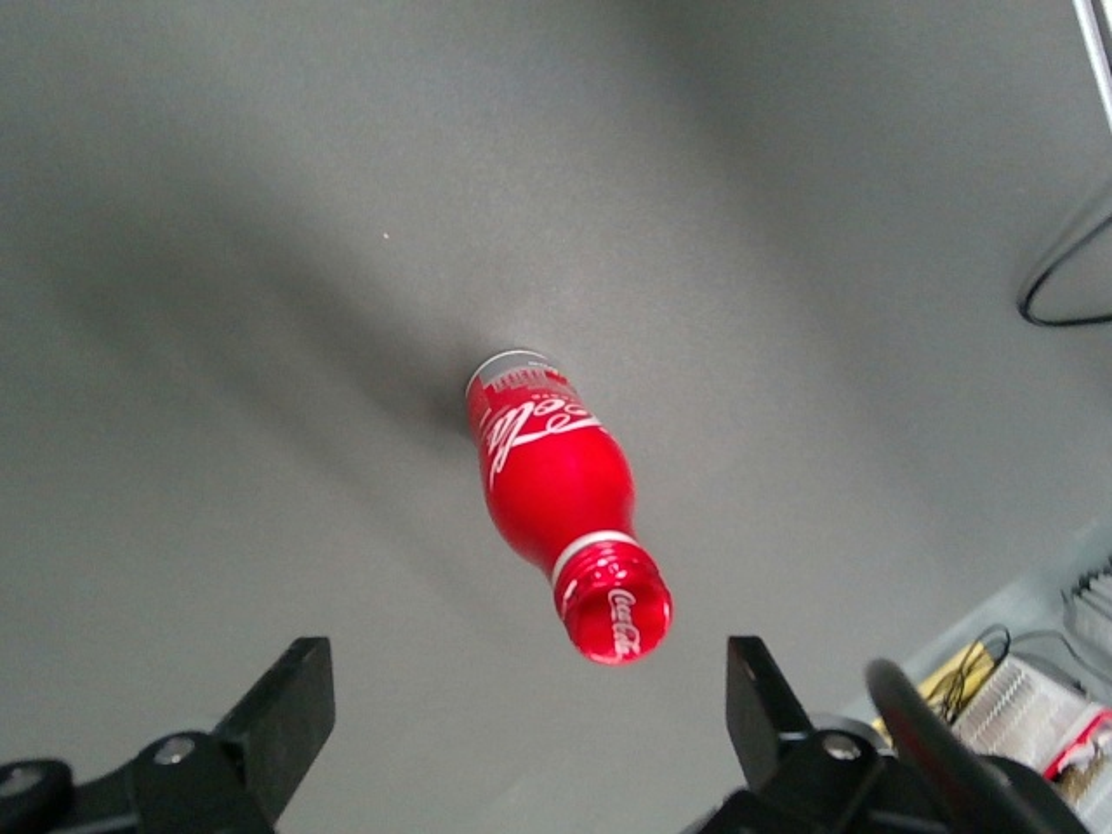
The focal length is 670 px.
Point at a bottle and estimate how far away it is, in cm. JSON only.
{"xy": [558, 478], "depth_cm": 20.3}
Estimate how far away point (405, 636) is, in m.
0.353
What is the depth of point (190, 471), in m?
0.299
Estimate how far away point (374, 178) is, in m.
0.279
